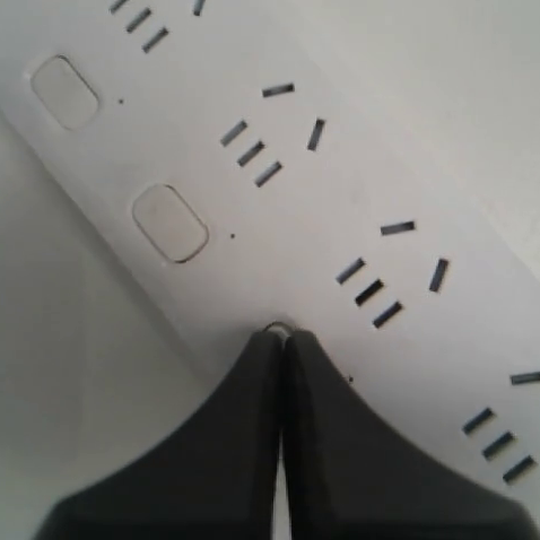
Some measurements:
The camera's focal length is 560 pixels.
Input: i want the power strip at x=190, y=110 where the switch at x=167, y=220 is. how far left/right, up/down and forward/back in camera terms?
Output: 0.5 cm to the left, then 2.5 cm down, then 0.1 cm forward
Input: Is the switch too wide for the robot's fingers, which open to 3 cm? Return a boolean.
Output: False
